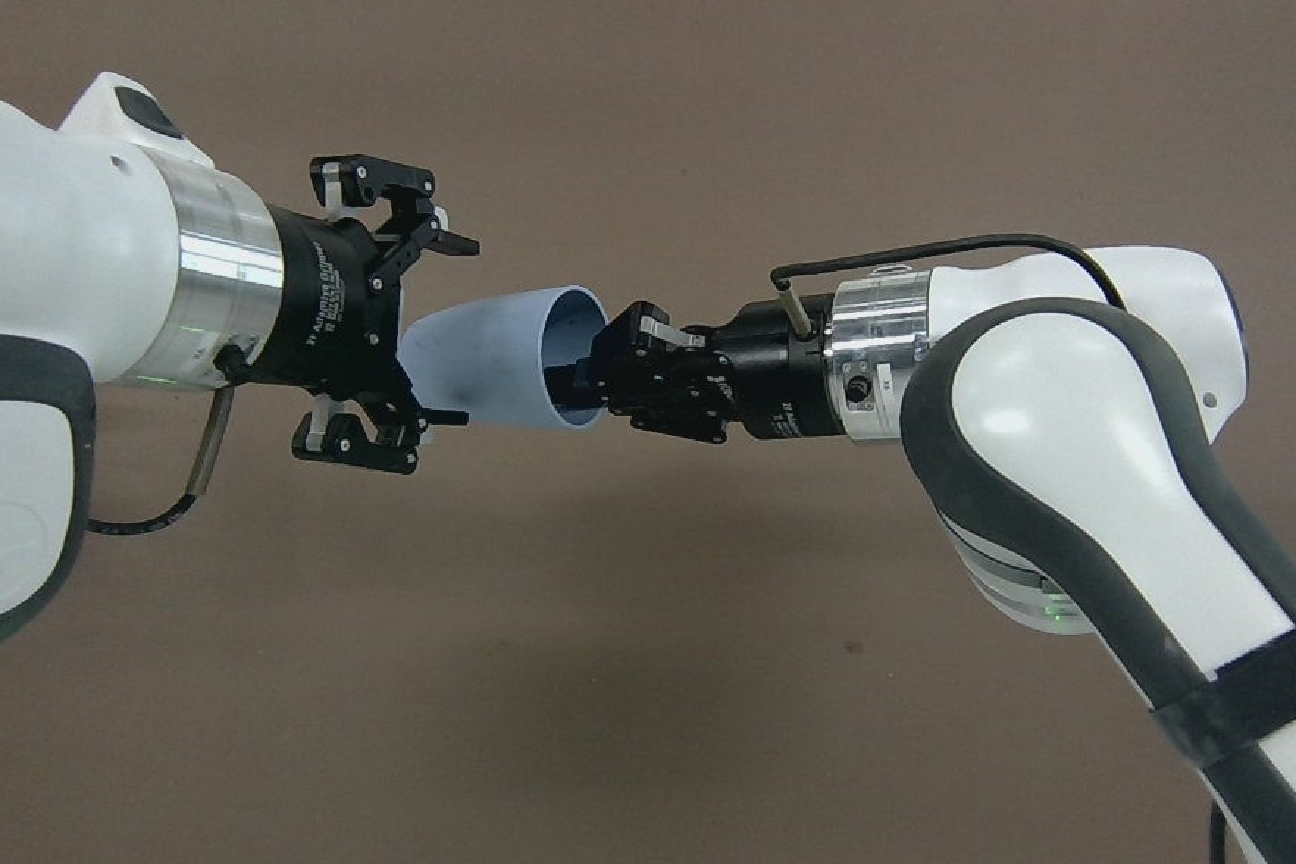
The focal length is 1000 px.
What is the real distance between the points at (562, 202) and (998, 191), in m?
0.381
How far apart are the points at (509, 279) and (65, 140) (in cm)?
54.8
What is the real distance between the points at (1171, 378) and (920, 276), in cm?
16.3
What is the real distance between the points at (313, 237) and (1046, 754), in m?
0.714
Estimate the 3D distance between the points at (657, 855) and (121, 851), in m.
0.435
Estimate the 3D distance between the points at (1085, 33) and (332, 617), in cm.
82.5
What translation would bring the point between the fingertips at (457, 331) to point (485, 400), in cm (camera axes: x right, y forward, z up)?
1.6, -0.2, -3.8
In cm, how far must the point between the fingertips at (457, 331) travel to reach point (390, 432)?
7.7
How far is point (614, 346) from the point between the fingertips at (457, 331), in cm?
8.9
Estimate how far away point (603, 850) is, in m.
0.819
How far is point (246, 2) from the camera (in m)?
0.880
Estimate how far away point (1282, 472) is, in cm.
84.9
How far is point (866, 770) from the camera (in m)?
0.827
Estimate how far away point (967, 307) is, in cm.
46.9
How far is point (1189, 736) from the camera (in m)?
0.311
